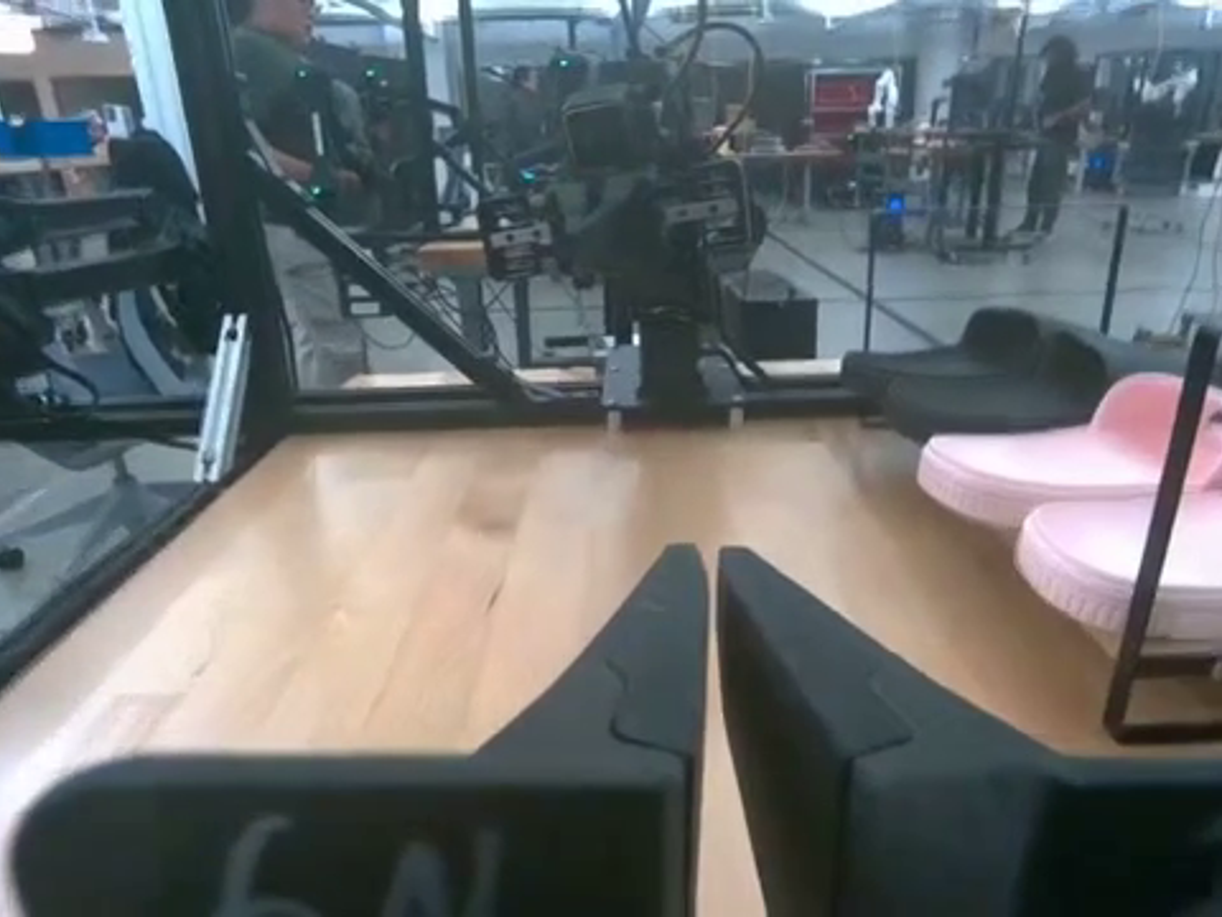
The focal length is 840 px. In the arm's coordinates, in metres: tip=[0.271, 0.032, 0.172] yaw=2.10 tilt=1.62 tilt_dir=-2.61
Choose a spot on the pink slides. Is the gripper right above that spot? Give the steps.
Pink slides: at (1218, 510)
Going straight down, the gripper lands: below the picture
Offset right in the picture: about 0.250 m
Offset up in the picture: about 0.261 m
Picture right, in the arm's axes = (cos(yaw), sin(yaw)) = (cos(2.10), sin(2.10)) = (-0.505, 0.863)
Picture up, in the arm's axes = (-sin(yaw), cos(yaw)) = (-0.863, -0.505)
Move = offset right * picture right + offset up * picture up = 0.250 * (-0.505, 0.863) + 0.261 * (-0.863, -0.505) = (-0.351, 0.084) m
Target = tip + move = (0.271, 0.032) + (-0.351, 0.084) = (-0.080, 0.116) m
Length of the move = sqrt((-0.351)^2 + 0.084^2) = 0.361 m
Lined up (within 0.02 m)? 0.361 >= 0.02, so no
